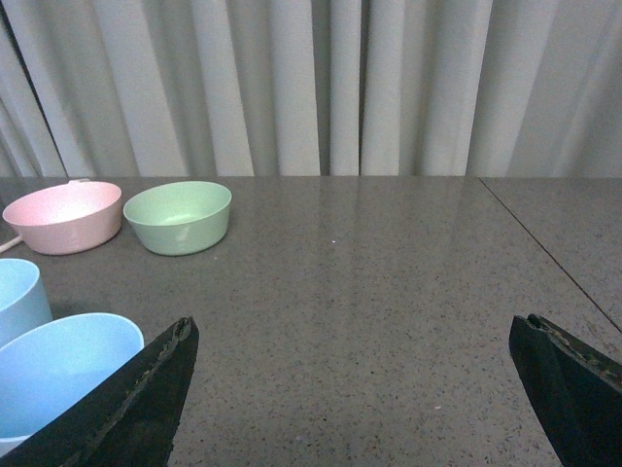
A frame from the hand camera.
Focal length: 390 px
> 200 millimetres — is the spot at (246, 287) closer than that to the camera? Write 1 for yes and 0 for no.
0
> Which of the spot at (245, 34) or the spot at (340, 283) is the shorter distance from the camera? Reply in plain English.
The spot at (340, 283) is closer to the camera.
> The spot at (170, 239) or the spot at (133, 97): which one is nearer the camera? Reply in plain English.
The spot at (170, 239) is in front.
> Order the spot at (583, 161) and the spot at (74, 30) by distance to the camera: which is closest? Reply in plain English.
The nearer one is the spot at (74, 30).
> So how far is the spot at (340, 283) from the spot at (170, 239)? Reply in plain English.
Estimated: 179 millimetres.
